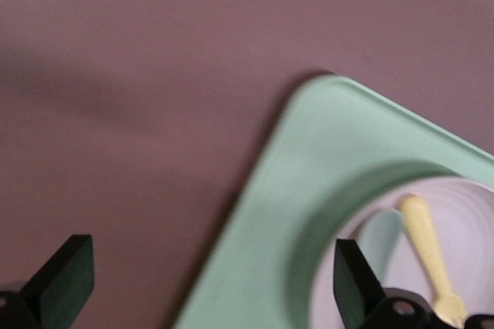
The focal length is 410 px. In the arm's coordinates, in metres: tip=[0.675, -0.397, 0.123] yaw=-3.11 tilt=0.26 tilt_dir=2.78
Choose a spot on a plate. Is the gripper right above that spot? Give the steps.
Plate: pixel (479, 228)
Spot straight below the gripper: (180, 164)
Offset right in the image ≈ 0.245 m
Offset up in the image ≈ -0.076 m
Image right, in the arm's axes = (cos(yaw), sin(yaw)) = (cos(-3.11), sin(-3.11)) = (-1.000, -0.032)
Image up, in the arm's axes = (-sin(yaw), cos(yaw)) = (0.032, -1.000)
Move = offset right × image right + offset up × image up = 0.245 × (-1.000, -0.032) + (-0.076) × (0.032, -1.000) = (-0.247, 0.068) m
Goal = tip + move = (0.675, -0.397) + (-0.247, 0.068) = (0.428, -0.329) m
Length of the move = √((-0.247)² + 0.068²) = 0.256 m
Lined up (within 0.02 m)? 0.256 ≥ 0.02, so no
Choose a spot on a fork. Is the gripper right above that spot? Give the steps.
Fork: pixel (449, 305)
Spot straight below the gripper: (180, 164)
Offset right in the image ≈ 0.218 m
Offset up in the image ≈ -0.142 m
Image right, in the arm's axes = (cos(yaw), sin(yaw)) = (cos(-3.11), sin(-3.11)) = (-1.000, -0.032)
Image up, in the arm's axes = (-sin(yaw), cos(yaw)) = (0.032, -1.000)
Move = offset right × image right + offset up × image up = 0.218 × (-1.000, -0.032) + (-0.142) × (0.032, -1.000) = (-0.223, 0.135) m
Goal = tip + move = (0.675, -0.397) + (-0.223, 0.135) = (0.452, -0.262) m
Length of the move = √((-0.223)² + 0.135²) = 0.261 m
Lined up (within 0.02 m)? 0.261 ≥ 0.02, so no
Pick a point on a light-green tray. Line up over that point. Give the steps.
Light-green tray: pixel (345, 144)
Spot straight below the gripper: (180, 164)
Offset right in the image ≈ 0.123 m
Offset up in the image ≈ 0.005 m
Image right, in the arm's axes = (cos(yaw), sin(yaw)) = (cos(-3.11), sin(-3.11)) = (-1.000, -0.032)
Image up, in the arm's axes = (-sin(yaw), cos(yaw)) = (0.032, -1.000)
Move = offset right × image right + offset up × image up = 0.123 × (-1.000, -0.032) + 0.005 × (0.032, -1.000) = (-0.123, -0.009) m
Goal = tip + move = (0.675, -0.397) + (-0.123, -0.009) = (0.552, -0.406) m
Length of the move = √((-0.123)² + (-0.009)²) = 0.123 m
Already lined up (within 0.02 m)? 0.123 ≥ 0.02, so no
